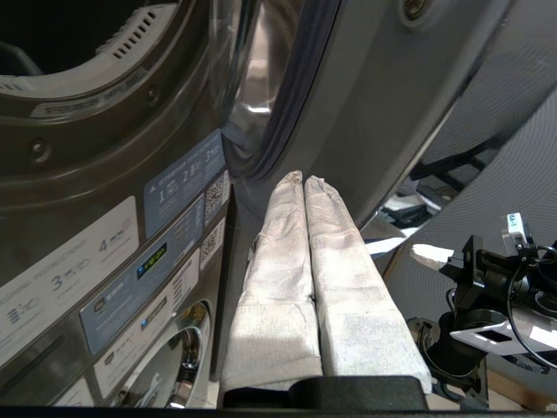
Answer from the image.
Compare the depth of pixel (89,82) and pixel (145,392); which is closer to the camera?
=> Pixel (89,82)
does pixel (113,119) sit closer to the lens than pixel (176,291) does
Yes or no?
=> Yes
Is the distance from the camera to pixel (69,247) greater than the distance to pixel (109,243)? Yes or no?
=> No
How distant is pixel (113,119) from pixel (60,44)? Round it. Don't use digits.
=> Nine centimetres
